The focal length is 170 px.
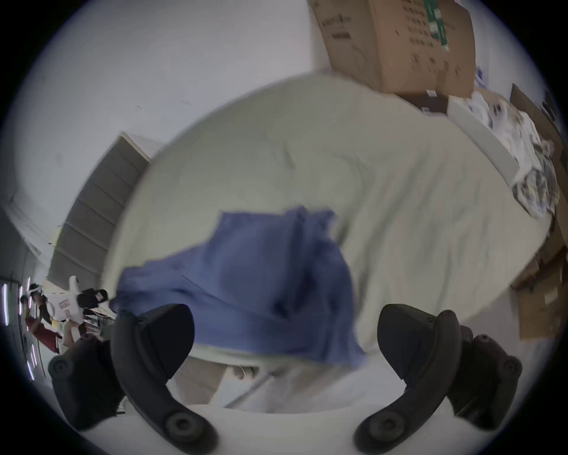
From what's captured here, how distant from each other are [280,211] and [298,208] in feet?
0.133

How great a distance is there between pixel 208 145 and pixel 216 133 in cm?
7.6

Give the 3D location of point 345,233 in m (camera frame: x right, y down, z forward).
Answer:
(0.088, 0.008, 0.231)

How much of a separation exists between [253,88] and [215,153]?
679 millimetres

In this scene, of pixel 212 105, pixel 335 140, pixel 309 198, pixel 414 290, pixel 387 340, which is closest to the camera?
pixel 387 340

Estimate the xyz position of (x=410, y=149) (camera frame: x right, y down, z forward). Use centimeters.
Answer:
(25.6, -15.8, 25.3)

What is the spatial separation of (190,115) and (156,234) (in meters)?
0.932

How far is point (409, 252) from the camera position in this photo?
185mm

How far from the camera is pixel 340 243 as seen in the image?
0.747 ft

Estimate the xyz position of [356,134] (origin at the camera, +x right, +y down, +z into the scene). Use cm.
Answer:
(16.1, -20.6, 31.4)

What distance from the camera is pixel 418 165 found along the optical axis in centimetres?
23.3

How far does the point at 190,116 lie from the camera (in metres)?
0.859

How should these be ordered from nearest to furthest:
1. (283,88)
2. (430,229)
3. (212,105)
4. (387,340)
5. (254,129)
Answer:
(387,340)
(430,229)
(254,129)
(283,88)
(212,105)

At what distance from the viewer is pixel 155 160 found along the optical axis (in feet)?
2.851

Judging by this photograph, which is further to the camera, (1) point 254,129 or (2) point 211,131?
(2) point 211,131

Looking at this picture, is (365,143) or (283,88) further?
(283,88)

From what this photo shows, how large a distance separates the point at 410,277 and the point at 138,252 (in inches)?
27.33

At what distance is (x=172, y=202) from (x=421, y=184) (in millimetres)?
624

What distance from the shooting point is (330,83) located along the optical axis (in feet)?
1.667

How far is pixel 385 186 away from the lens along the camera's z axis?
0.788 feet

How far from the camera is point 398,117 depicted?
0.999ft

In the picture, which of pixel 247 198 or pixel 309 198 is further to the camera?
pixel 247 198

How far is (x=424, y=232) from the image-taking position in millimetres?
187
